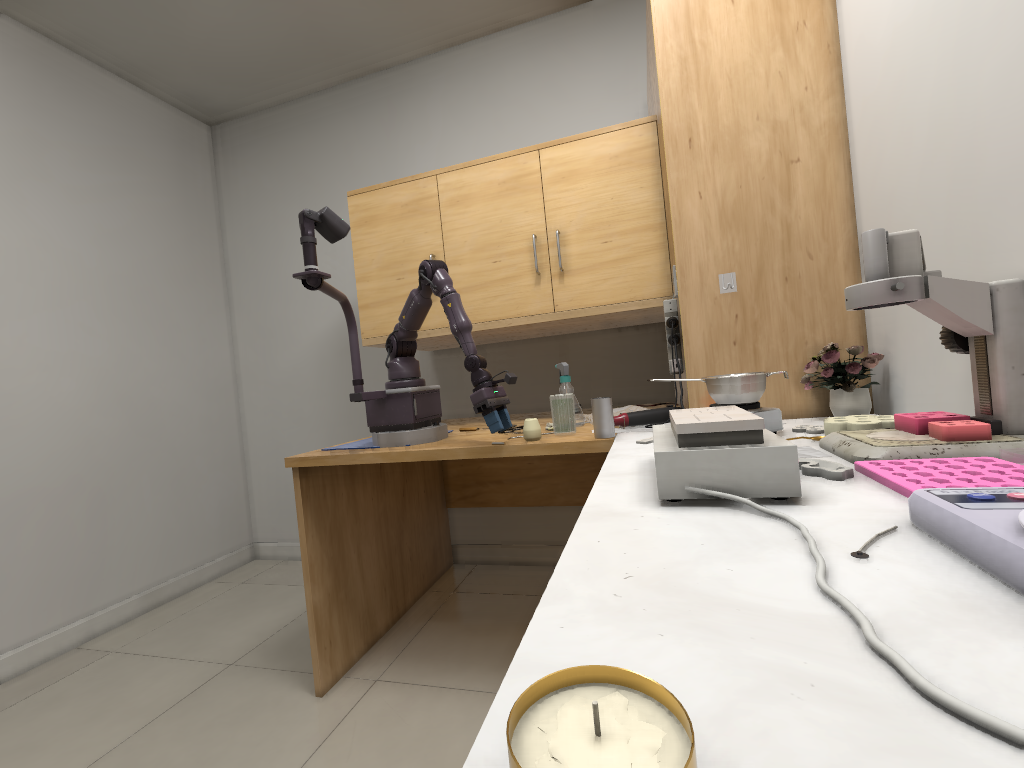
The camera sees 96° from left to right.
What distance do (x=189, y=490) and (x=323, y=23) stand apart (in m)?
2.369

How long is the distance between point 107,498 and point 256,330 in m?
1.093

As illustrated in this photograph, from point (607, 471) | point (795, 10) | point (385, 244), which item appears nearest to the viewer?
point (607, 471)

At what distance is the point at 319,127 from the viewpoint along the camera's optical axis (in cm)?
252.6

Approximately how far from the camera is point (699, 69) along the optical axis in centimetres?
119.2

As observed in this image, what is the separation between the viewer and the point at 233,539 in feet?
8.650

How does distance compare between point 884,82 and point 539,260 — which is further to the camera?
point 539,260

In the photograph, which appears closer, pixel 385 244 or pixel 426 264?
pixel 426 264

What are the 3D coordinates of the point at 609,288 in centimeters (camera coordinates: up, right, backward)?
(32.2, 32.9, -155.0)

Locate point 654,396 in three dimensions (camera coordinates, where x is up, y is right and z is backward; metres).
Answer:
(-0.056, 0.644, -2.075)

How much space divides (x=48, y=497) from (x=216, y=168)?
1.959 metres

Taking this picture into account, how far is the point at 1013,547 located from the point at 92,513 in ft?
9.109

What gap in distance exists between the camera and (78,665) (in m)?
1.747

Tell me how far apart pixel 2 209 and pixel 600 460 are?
264.1 centimetres

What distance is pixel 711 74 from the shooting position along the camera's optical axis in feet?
3.885

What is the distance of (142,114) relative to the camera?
2.363 meters

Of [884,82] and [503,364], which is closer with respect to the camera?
[884,82]

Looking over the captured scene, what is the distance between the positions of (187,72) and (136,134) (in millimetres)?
407

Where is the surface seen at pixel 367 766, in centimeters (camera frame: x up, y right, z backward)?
(-94.8, -35.8, -113.9)

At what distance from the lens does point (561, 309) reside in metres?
1.599

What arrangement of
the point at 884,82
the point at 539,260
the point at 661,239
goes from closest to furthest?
the point at 884,82
the point at 661,239
the point at 539,260

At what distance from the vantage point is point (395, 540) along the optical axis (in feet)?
6.168

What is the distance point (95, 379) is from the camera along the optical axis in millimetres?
2054
